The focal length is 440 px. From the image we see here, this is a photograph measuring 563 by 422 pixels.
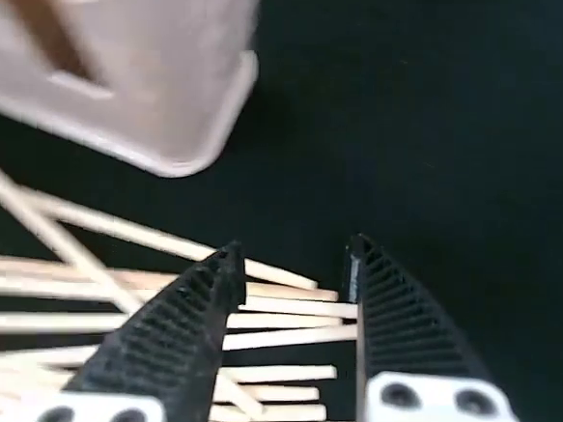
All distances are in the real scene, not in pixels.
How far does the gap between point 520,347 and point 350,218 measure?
0.09 m

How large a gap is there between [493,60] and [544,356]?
0.444ft

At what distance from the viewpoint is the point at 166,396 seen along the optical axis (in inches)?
3.25

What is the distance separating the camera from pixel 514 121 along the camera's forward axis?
8.06 inches

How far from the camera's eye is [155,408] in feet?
0.25

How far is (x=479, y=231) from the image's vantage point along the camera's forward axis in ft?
0.64

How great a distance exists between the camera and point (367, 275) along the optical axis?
11.8cm

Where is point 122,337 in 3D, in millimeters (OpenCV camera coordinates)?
(-35, 27, 96)

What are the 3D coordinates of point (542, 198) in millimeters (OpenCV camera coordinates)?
(118, -6, 199)

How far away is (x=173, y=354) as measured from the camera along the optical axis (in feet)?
0.30

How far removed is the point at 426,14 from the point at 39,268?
0.21m

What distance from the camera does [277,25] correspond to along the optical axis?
0.21m

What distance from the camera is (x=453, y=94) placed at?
0.21 meters

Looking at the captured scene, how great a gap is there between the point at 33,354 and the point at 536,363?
20.5 cm

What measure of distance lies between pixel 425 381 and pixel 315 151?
13.2 centimetres

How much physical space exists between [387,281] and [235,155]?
10.4 cm

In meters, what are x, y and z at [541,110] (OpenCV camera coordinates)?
(0.122, -0.047, 0.206)

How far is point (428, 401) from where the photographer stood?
0.254 ft
